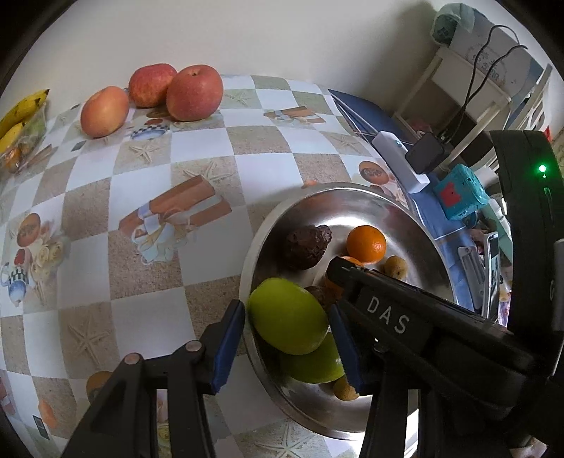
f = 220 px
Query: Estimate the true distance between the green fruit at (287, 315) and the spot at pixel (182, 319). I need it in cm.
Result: About 8.5 cm, straight-line.
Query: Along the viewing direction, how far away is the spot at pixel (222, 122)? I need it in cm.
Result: The depth is 23.2 cm.
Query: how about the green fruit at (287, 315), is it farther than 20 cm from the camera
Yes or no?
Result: no
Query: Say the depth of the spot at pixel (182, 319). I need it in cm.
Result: 13.9 cm or so.
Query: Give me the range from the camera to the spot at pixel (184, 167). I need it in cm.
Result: Approximately 18.2 cm.
